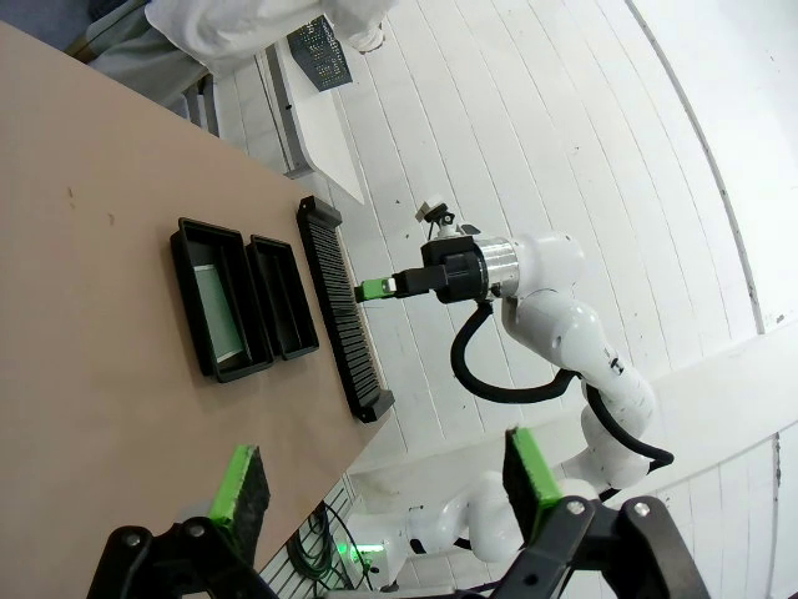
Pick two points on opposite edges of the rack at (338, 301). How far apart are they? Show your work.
Actual size ~ 47.5 cm
Edges: (311, 197), (376, 421)
Apparent size = sqrt((376 - 311)**2 + (421 - 197)**2) = 233 px
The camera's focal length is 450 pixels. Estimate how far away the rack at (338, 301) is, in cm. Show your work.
Depth = focal length * actual size / apparent size = 450 * 47.5 / 233 = 91.7 cm
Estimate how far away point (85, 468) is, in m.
0.274
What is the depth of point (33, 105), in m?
0.285
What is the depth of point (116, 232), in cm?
38.7
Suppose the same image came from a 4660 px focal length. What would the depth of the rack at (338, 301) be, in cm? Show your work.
Depth = focal length * actual size / apparent size = 4660 * 47.5 / 233 = 950.0 cm
